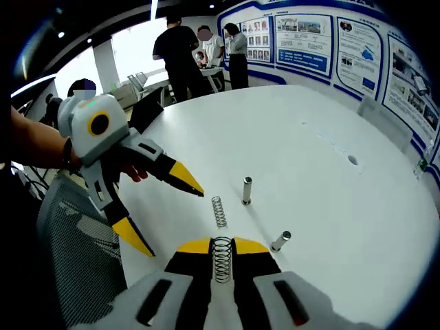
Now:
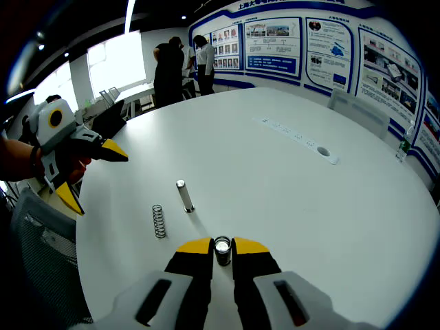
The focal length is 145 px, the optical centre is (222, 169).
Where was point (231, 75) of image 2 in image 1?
[261, 67]
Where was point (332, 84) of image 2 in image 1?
[361, 87]
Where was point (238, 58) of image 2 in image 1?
[269, 51]
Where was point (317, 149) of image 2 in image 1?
[348, 157]
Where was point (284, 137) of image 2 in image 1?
[320, 142]
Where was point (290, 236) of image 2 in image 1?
[321, 233]
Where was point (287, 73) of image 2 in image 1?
[317, 71]
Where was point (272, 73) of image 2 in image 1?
[303, 70]
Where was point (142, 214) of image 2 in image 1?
[194, 205]
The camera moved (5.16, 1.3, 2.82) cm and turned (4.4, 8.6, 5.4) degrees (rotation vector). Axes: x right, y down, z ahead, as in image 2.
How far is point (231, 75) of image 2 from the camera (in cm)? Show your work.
Same point in image 1: (261, 67)
Lens distortion: too large to triangulate
Depth by eye: about 274.8 cm
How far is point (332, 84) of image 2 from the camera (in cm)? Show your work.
Same point in image 1: (361, 87)
Lens distortion: too large to triangulate
Depth by eye: about 123.6 cm
